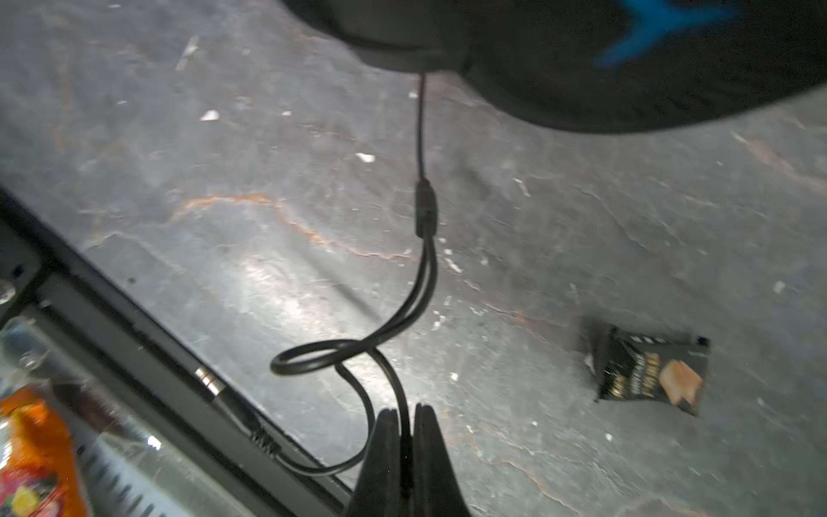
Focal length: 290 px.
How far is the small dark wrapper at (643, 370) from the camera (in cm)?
19.6
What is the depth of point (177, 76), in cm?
20.9
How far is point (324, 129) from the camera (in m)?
0.21
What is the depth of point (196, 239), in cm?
21.4
